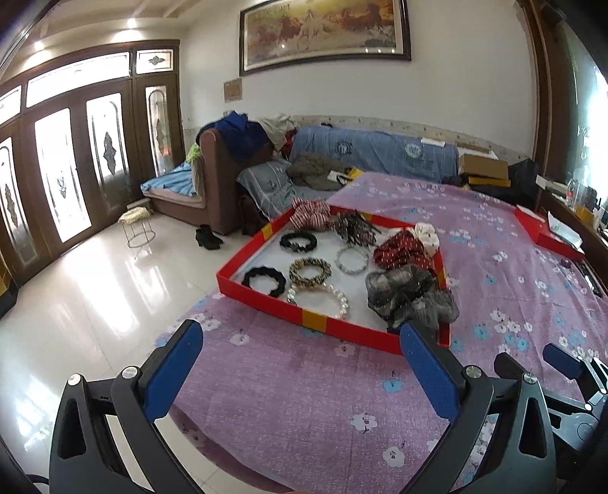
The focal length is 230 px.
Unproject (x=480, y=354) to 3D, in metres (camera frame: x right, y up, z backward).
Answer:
(0.203, -0.115, -0.191)

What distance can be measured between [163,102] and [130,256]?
2422mm

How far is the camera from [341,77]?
1.684 m

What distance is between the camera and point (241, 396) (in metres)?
0.169

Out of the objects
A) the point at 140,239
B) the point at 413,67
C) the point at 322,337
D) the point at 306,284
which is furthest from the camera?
the point at 140,239

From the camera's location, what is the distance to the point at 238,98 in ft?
7.602

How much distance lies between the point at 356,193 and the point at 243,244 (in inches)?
56.94

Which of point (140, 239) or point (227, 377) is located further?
point (140, 239)

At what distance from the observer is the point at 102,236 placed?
2183 millimetres

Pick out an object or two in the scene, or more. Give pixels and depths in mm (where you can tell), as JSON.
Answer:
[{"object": "pearl bracelet", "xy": [336, 293]}, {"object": "shallow red tray", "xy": [266, 302], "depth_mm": 240}, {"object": "sofa", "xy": [365, 152], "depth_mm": 1691}]

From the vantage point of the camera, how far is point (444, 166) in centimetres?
140.9

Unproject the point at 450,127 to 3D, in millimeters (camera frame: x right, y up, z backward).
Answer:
(1224, 1046, -1436)

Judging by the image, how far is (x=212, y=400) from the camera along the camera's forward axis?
163 mm

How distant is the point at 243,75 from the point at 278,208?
6.334 ft

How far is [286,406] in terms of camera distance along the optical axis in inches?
6.43

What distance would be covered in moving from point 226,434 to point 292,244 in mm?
266

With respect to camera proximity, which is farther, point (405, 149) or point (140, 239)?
point (140, 239)

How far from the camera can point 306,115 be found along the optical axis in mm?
2062
